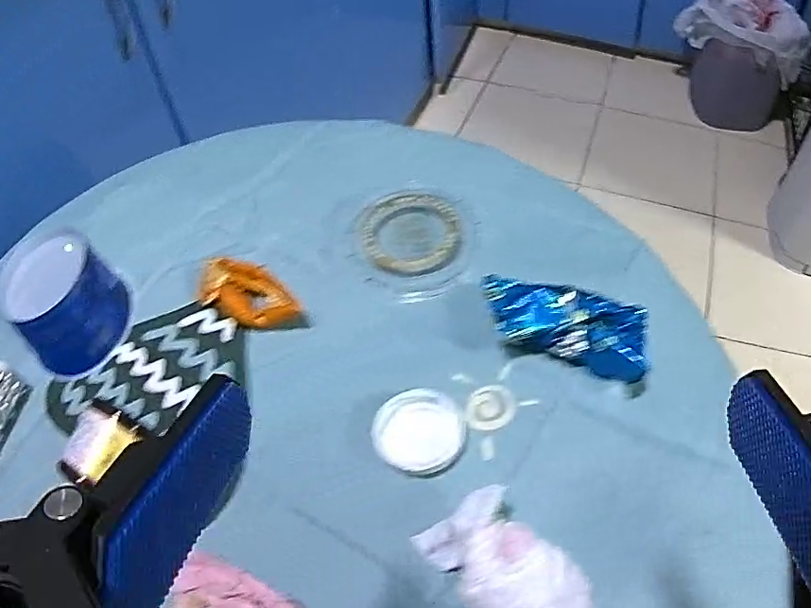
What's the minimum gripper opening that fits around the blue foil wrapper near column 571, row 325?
It measures about 3.7 centimetres.
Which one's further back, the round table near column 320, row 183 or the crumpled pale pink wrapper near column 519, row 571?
It's the round table.
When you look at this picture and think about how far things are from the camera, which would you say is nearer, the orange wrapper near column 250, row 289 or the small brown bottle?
Should be the small brown bottle.
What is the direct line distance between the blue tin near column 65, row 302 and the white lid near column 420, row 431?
Around 20.4 centimetres, point to point.
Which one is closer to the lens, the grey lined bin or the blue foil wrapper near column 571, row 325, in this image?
The blue foil wrapper.
